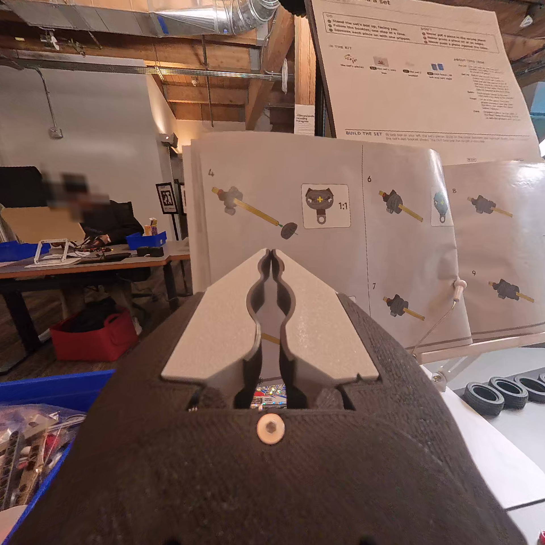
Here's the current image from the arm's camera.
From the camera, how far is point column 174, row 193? 235.9 cm
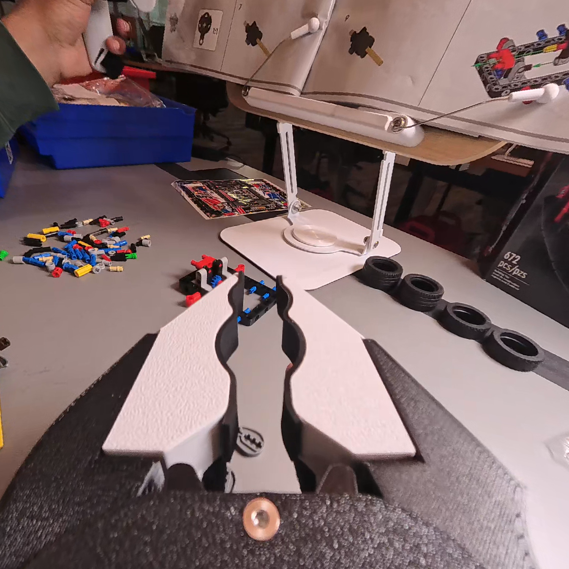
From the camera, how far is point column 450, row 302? 36.3 cm
